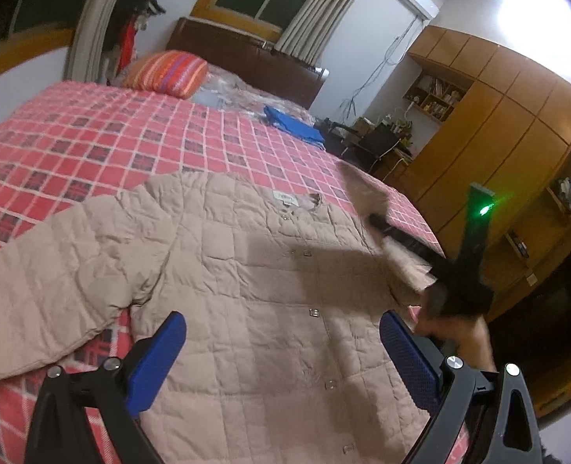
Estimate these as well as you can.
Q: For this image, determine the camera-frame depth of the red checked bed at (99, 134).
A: The camera is 336 mm from the red checked bed at (99, 134).
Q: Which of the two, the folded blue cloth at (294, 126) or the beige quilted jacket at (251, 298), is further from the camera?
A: I think the folded blue cloth.
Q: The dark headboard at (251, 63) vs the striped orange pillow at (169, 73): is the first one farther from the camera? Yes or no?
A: yes
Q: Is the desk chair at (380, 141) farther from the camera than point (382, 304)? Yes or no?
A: yes
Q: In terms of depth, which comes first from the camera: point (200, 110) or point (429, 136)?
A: Point (200, 110).
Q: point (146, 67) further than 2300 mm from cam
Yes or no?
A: no
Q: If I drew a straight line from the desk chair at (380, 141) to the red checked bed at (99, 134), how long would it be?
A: 2446 mm or so.
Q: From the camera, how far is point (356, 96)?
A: 2572 mm from the camera.
